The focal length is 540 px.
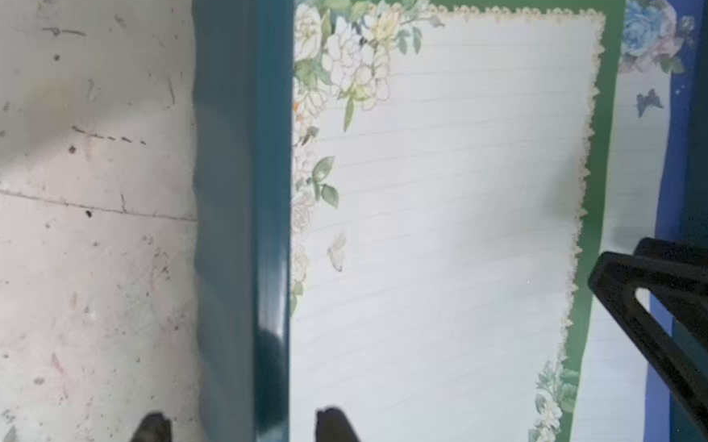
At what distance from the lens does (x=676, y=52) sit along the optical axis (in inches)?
10.18

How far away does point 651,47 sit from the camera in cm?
25.4

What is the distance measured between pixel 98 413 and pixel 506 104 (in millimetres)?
176

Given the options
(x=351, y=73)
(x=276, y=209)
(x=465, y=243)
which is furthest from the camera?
(x=465, y=243)

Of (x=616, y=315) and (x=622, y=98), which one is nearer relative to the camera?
(x=616, y=315)

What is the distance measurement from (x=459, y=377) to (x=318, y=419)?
0.158 metres

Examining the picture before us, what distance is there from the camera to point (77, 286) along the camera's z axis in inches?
5.73

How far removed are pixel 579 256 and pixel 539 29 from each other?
0.098 meters

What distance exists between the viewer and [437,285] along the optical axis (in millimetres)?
224

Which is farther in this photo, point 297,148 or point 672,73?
point 672,73

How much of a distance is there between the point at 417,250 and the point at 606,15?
122mm

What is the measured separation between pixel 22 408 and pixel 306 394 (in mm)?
89

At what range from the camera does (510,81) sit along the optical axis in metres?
0.218

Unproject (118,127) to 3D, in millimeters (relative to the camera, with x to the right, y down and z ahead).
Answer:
(-66, -24, 141)

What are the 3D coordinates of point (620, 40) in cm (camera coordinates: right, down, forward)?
(10.8, -7.2, 24.5)

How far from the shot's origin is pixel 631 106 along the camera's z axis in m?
0.257

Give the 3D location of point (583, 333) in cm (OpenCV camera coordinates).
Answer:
(9.9, 4.4, 28.1)

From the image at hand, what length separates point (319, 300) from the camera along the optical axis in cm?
18.7

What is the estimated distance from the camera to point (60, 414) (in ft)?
0.500

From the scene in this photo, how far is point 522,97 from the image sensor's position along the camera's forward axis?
0.225 meters

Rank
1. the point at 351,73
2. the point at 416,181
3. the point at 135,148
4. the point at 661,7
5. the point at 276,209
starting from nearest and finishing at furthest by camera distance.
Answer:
the point at 276,209 → the point at 135,148 → the point at 351,73 → the point at 416,181 → the point at 661,7

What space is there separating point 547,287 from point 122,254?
186 mm

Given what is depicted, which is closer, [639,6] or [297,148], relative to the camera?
[297,148]
